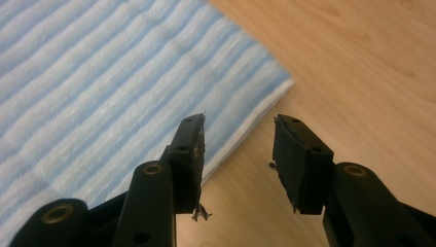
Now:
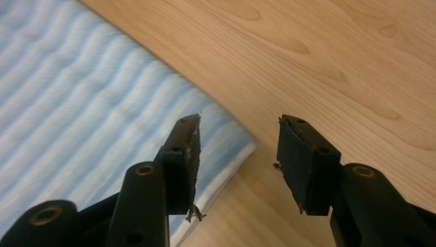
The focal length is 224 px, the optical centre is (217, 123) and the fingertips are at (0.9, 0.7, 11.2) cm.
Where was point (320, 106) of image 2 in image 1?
[347, 59]
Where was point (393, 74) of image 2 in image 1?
[410, 39]
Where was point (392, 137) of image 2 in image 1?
[406, 90]
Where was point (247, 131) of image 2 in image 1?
[288, 67]
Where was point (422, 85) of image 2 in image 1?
[433, 50]
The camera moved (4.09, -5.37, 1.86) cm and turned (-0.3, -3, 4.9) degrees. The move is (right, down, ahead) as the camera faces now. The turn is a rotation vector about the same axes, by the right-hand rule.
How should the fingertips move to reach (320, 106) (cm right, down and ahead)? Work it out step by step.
Match in image 1: (347, 59)
Lens distortion: small
Without the rotation = (347, 59) rotated by (0.3, 3, -4.9) degrees = (357, 44)
Disparity in y = 44 − 106 = -62 px
Pixels from centre = 44 − 123 = -79 px
Depth = (focal length × move down − pixels from centre × move ahead) ÷ disparity = (224 × (-5.37) − (-79) × 1.86) ÷ (-62) = (-1202.88 − (-146.94)) ÷ (-62) = -1055.94 ÷ (-62) = 17.0 cm
Right of the camera = (x − centre x) × depth ÷ focal length = (320 − 217) × 17.0 ÷ 224 = 7.8 cm
Down from the camera = (y − centre y) × depth ÷ focal length = (106 − 123) × 17.0 ÷ 224 = -1.3 cm
Offset = (right, down, depth) − fingertips = (7.8, -1.3, 17.0) − (0.9, 0.7, 11.2) = (6.9, -2.0, 5.8) cm
Between the fingers? no
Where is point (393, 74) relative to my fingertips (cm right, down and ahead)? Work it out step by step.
Match in image 1: (410, 39)
Lens distortion: small
Without the rotation = (410, 39) rotated by (0.3, 3, -4.9) degrees = (423, 16)
Disparity in y = 16 − 74 = -58 px
Pixels from centre = 16 − 123 = -107 px
Depth = (focal length × move down − pixels from centre × move ahead) ÷ disparity = (224 × (-5.37) − (-107) × 1.86) ÷ (-58) = (-1202.88 − (-199.02)) ÷ (-58) = -1003.86 ÷ (-58) = 17.3 cm
Right of the camera = (x − centre x) × depth ÷ focal length = (393 − 217) × 17.3 ÷ 224 = 13.6 cm
Down from the camera = (y − centre y) × depth ÷ focal length = (74 − 123) × 17.3 ÷ 224 = -3.8 cm
Offset = (right, down, depth) − fingertips = (13.6, -3.8, 17.3) − (0.9, 0.7, 11.2) = (12.7, -4.5, 6.1) cm
Between the fingers? no
